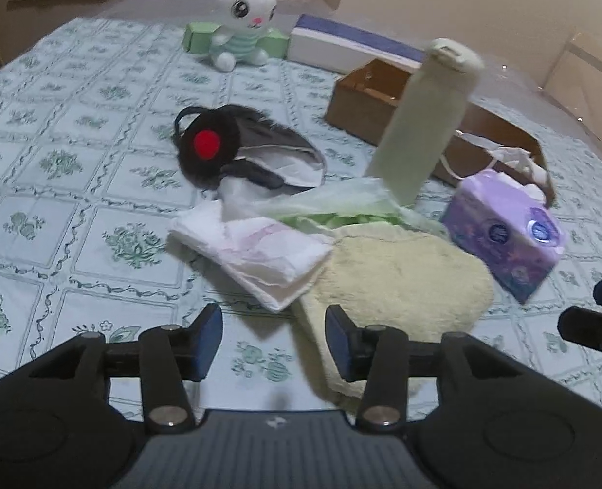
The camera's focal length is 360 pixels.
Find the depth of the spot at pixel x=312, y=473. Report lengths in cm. About 4.9 centimetres
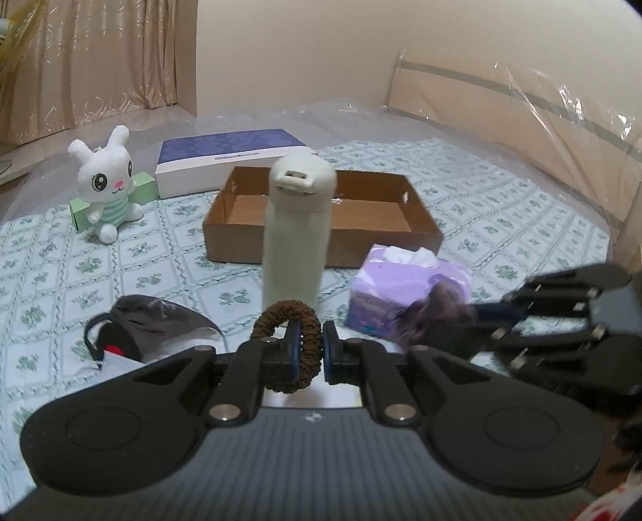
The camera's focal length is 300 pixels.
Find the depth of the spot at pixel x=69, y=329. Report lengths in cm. About 27.8 centimetres
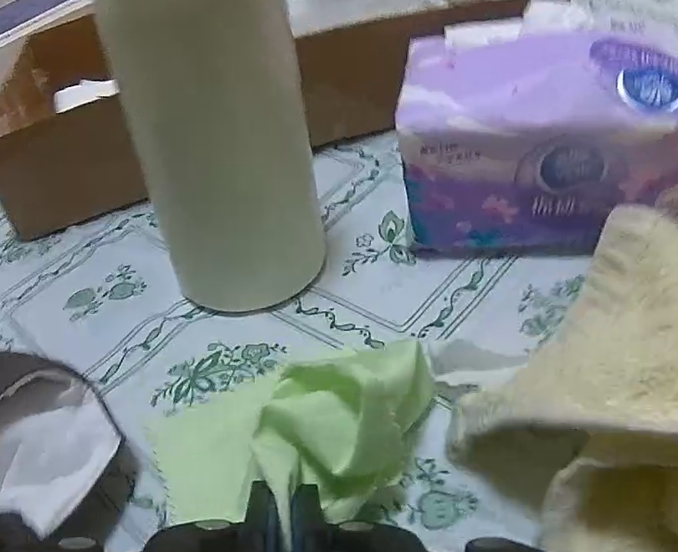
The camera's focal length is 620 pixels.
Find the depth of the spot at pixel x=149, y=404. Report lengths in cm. About 21.7 centimetres
